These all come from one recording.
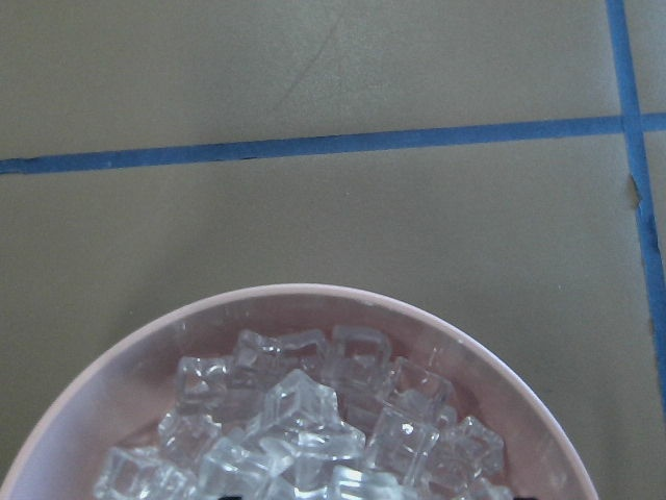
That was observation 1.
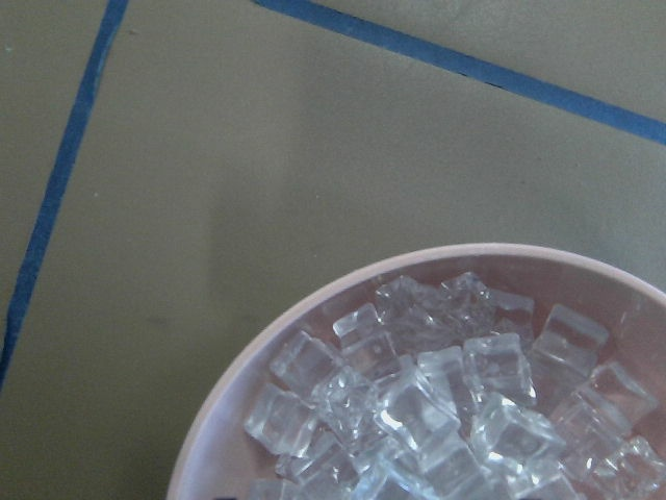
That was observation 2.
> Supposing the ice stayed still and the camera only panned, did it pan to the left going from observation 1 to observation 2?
No.
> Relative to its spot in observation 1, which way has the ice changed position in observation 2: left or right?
Left.
